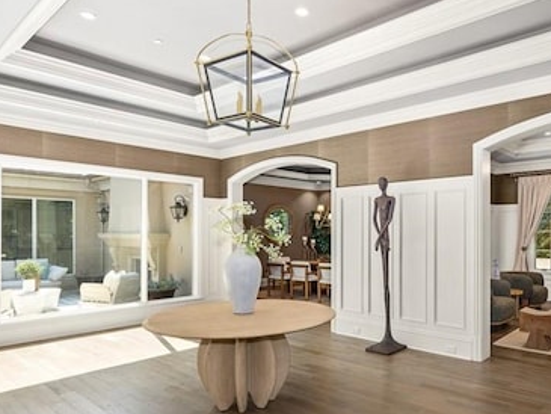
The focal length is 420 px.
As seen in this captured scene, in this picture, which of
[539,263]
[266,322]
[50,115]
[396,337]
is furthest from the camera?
[539,263]

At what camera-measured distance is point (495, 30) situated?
3.27 meters

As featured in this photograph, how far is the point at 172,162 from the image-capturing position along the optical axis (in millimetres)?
7206

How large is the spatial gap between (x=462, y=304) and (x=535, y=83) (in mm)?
2342

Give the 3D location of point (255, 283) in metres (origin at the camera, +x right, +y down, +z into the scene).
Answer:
(-0.13, 0.64, 3.48)

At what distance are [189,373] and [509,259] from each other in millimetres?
6902

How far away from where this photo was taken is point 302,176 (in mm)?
11051

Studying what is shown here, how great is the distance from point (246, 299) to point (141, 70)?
3.18m

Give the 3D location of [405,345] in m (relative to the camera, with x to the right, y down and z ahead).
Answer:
(1.54, 1.64, 4.62)

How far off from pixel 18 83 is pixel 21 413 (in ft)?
11.4

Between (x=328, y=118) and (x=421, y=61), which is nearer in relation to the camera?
(x=421, y=61)

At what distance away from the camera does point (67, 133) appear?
20.6 ft

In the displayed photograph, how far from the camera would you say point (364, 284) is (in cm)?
517

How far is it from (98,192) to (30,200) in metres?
0.84

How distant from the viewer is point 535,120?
3727mm

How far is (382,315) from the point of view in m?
4.93

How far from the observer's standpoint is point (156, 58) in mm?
4882

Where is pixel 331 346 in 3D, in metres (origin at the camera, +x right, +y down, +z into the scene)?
(0.69, 1.69, 4.86)

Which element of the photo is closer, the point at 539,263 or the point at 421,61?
the point at 421,61

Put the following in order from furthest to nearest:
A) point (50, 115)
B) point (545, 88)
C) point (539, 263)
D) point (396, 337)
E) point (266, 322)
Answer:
point (539, 263) > point (50, 115) > point (396, 337) > point (545, 88) > point (266, 322)

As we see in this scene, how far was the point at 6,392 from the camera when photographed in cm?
398

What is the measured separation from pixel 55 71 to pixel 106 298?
3.21 metres

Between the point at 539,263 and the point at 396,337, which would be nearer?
the point at 396,337
